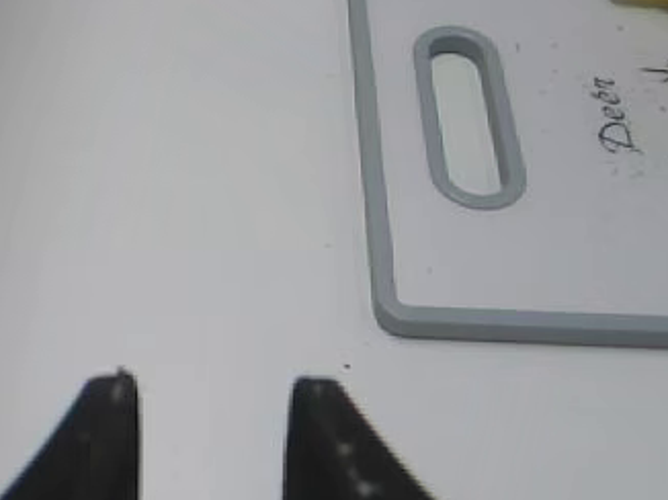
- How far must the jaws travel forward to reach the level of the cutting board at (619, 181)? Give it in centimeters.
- about 30.4cm
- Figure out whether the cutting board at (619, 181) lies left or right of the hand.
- right
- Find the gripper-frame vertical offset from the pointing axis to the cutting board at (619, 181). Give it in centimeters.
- down by 7.5cm
